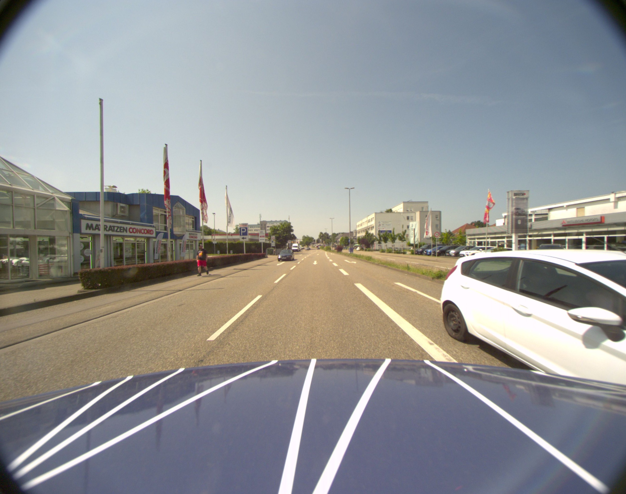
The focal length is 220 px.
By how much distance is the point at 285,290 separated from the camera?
855cm

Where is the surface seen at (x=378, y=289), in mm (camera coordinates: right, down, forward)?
(2475, 1535, 8454)

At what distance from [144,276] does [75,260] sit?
24.7 feet

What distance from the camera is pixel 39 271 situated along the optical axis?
11.5 metres

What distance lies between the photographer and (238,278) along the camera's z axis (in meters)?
12.4

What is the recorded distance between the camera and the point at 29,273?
11506 mm

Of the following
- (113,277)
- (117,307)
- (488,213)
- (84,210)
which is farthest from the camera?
(488,213)

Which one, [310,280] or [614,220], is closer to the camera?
[310,280]

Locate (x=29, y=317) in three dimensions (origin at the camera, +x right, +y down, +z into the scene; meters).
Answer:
(-7.24, 1.73, 5.58)

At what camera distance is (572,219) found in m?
21.8

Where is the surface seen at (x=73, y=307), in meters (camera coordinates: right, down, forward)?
(-7.10, 1.72, 6.49)

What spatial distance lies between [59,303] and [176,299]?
9.56ft

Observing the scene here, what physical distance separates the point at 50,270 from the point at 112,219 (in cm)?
723

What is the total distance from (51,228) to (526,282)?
21870mm

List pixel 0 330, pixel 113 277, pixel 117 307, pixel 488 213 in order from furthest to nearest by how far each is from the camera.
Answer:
pixel 488 213, pixel 113 277, pixel 117 307, pixel 0 330

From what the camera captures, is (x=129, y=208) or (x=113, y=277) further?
(x=129, y=208)

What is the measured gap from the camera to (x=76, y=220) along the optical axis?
1322 cm

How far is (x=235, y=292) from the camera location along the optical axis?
8.48m

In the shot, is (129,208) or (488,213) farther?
(488,213)

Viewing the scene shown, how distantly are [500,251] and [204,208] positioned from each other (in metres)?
26.3

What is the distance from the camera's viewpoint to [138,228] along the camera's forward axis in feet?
59.2

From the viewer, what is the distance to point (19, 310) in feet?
20.3

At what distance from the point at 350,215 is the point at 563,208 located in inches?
1030
